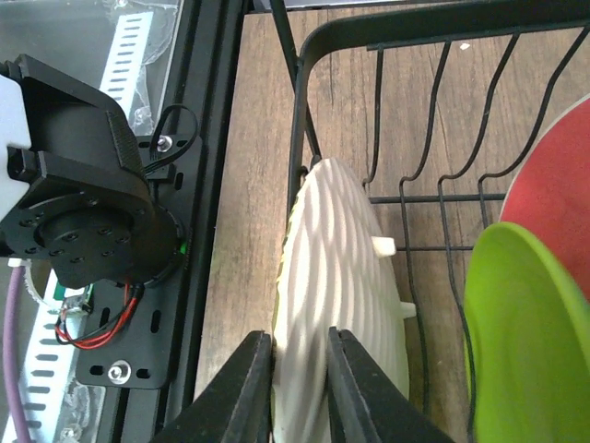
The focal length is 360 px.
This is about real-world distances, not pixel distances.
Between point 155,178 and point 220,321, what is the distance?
0.409 ft

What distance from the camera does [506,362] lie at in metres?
0.20

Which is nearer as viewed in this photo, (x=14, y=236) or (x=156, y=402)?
(x=14, y=236)

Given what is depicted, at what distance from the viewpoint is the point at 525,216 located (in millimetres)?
205

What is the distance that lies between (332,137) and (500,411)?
0.22 metres

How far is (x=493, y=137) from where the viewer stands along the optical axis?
0.925ft

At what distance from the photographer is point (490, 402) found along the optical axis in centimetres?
21.1

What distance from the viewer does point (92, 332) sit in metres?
0.24

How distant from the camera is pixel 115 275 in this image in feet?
0.74

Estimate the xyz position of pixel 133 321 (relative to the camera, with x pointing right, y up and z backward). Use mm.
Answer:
(-114, -72, -256)

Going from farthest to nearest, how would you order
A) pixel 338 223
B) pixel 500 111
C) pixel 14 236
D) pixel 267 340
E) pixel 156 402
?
pixel 500 111 > pixel 156 402 > pixel 14 236 > pixel 338 223 > pixel 267 340

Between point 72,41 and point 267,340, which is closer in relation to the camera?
point 267,340

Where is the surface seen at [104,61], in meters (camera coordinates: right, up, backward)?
(-0.191, 0.162, -0.360)

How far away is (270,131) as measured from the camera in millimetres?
310

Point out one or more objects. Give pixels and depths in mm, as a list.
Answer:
- red plate (553,175): 182 mm
- cream ribbed plate (342,278): 113 mm
- black frame rail (207,185): 298 mm
- lime-green plate (525,323): 180 mm

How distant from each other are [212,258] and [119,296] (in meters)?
0.07

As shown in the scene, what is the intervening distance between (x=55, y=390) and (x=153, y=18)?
0.35 metres

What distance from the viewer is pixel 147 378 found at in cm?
24.2
